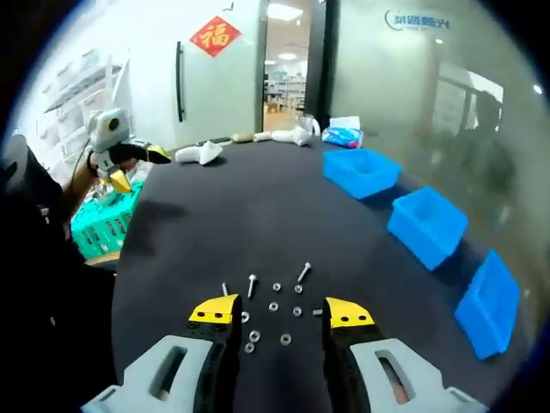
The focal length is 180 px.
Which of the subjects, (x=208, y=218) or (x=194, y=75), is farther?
(x=194, y=75)

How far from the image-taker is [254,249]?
0.741 feet

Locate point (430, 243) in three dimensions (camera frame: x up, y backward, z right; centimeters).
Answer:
(-4.1, -19.0, 20.2)

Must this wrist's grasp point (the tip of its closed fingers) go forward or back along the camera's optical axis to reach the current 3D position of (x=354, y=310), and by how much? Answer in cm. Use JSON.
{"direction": "back", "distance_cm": 4.5}

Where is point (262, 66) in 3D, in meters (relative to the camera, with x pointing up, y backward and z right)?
(1.304, -1.232, -0.190)

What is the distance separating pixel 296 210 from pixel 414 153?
0.430m

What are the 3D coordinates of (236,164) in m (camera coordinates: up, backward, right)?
(0.117, -0.420, -0.114)

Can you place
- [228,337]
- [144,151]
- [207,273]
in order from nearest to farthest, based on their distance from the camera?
[228,337]
[207,273]
[144,151]

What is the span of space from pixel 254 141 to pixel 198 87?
1.248m

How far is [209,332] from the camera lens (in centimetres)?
6.3

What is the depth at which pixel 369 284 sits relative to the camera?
190mm

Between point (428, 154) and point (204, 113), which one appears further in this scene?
point (204, 113)

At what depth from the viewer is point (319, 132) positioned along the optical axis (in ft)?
2.212

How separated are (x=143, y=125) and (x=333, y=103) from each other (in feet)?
5.436

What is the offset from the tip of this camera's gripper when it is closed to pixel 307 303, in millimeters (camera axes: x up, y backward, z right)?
(-38, -45, 13)

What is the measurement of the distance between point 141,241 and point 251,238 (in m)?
0.178

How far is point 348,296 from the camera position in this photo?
17.8 cm

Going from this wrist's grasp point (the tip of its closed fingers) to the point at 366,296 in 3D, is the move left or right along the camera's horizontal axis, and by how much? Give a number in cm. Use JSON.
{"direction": "right", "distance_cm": 8.3}

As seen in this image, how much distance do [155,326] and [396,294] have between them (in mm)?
276

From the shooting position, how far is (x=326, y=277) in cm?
19.8

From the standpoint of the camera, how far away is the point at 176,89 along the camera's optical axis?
1.086 meters

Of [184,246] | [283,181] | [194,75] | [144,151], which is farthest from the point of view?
[194,75]

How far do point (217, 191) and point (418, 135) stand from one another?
1.815ft

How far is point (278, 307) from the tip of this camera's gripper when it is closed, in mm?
59

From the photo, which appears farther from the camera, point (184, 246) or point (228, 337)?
point (184, 246)

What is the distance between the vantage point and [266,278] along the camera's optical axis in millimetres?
194

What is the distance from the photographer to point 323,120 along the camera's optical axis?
762mm
